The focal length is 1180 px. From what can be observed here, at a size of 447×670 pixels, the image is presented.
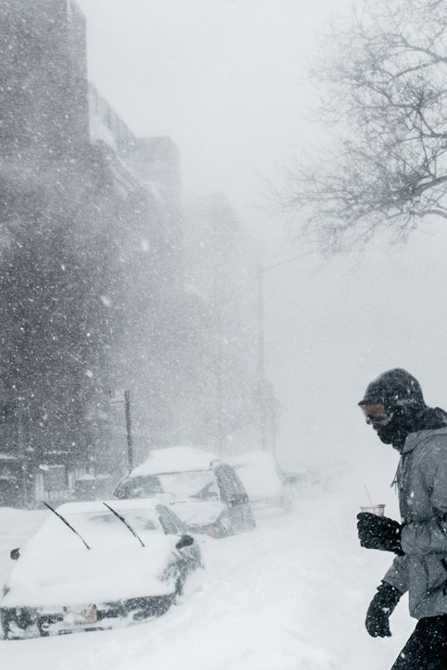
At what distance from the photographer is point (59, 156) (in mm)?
48958

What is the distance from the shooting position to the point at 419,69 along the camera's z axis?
2652 cm

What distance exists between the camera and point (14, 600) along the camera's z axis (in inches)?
407

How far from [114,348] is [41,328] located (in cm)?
736

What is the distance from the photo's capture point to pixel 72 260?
48.1m

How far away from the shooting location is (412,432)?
4.65 meters

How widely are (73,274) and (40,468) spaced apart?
11.1 metres

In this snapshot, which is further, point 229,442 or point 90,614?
point 229,442

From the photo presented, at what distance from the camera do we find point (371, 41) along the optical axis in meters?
26.3

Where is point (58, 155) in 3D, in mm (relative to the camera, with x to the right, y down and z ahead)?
(-6587, -7145, 48964)

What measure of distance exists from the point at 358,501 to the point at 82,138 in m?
21.5

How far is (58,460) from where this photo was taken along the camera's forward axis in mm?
44028

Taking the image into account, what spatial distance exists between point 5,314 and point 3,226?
3.50 m

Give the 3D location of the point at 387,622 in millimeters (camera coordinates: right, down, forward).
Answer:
(664, 1167, 4709)

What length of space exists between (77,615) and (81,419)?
1432 inches

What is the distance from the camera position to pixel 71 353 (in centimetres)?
4693

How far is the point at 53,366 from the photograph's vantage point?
151ft

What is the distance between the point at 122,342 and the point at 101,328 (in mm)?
5192

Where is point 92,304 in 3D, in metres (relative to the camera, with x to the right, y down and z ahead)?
(-5.38, -1.20, 49.45)
